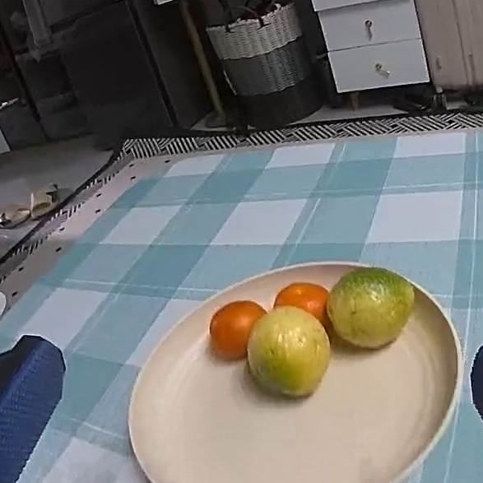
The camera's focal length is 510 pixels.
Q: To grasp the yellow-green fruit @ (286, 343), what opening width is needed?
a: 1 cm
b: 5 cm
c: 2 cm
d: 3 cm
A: b
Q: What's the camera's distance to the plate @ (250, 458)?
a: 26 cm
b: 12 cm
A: a
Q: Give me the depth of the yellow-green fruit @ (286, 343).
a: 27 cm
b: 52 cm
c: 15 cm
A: a
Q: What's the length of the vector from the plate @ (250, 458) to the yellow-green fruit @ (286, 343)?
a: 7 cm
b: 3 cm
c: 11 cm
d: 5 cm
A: a
